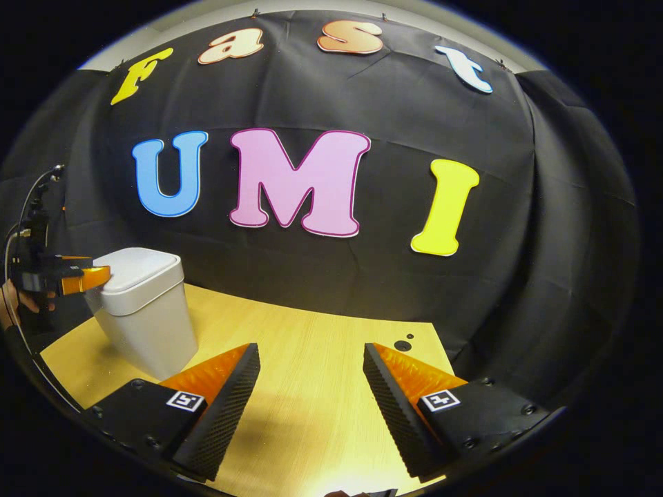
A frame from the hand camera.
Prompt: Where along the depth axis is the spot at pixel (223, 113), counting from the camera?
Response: The spot at pixel (223, 113) sits about 17.2 inches away.

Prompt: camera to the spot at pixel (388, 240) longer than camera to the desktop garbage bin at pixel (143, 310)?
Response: Yes

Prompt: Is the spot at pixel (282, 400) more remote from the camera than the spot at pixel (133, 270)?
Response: Yes

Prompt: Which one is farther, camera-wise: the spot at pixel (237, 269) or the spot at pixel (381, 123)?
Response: The farther one is the spot at pixel (237, 269).

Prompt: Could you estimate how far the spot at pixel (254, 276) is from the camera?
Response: Maybe 26.6 inches.

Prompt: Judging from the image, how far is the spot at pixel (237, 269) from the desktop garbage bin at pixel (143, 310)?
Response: ~15.9 inches

